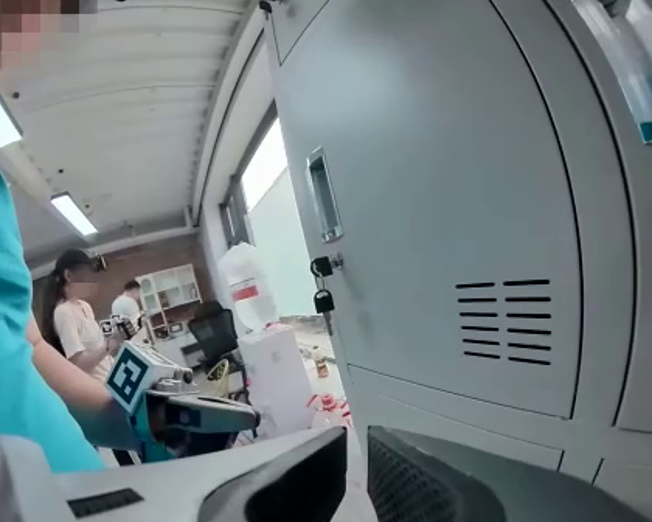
- Looking at this photo, what's the depth of the spot at (149, 317)?
- Around 3672 millimeters
- How far is the spot at (301, 199) from where the picture was taken?
- Around 326 millimeters
- Estimate depth: the spot at (436, 229).
- Around 170 millimeters
- Where along the depth axis is the pale grey metal locker door @ (478, 153), counting from the camera?
- Around 135 millimeters
- Please report the distance between the lens and the spot at (402, 334).
- Around 214 millimeters
